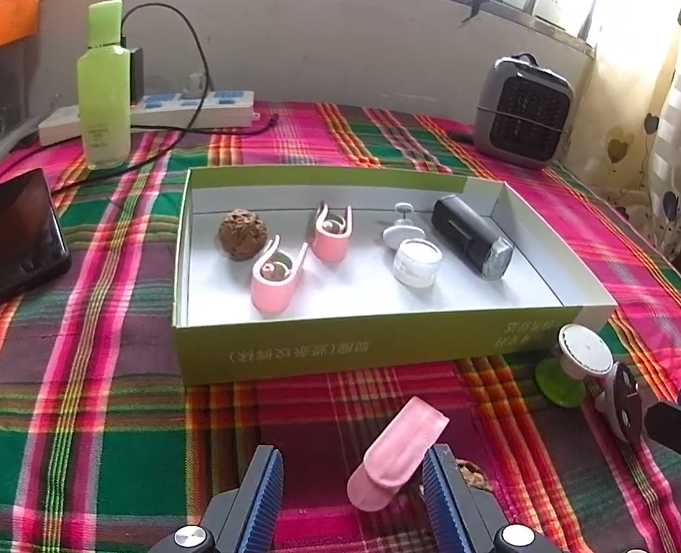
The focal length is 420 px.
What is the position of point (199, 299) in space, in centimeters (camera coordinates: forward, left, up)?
(20.6, 7.2, -1.0)

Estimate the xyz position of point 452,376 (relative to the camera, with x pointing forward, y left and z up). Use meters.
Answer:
(0.193, -0.054, -0.048)

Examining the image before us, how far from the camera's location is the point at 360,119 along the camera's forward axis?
0.51m

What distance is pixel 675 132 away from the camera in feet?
1.56

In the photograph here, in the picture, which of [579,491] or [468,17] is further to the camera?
[468,17]

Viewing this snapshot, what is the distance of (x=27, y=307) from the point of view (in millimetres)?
188

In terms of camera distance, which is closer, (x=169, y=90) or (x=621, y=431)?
(x=621, y=431)

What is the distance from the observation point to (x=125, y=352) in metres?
0.17

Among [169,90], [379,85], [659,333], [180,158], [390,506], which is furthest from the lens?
[379,85]

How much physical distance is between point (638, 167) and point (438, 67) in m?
0.44

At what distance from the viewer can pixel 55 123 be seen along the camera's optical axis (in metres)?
0.37

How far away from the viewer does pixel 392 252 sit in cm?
26.7

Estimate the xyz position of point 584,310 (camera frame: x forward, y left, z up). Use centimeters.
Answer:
(20.3, -13.5, -1.4)

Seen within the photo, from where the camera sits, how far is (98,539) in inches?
4.24

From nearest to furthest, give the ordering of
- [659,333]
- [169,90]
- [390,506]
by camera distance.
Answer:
1. [390,506]
2. [659,333]
3. [169,90]

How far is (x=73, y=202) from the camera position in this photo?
0.907 ft

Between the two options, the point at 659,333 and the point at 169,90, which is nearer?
the point at 659,333

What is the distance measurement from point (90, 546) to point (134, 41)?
629 mm

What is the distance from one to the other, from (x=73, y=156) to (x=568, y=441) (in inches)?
18.47

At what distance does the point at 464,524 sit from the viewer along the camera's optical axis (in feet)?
0.24

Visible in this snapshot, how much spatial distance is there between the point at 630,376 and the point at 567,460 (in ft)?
0.23

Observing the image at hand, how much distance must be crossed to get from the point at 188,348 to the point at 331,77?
568 millimetres

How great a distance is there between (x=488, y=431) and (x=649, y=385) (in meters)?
0.14
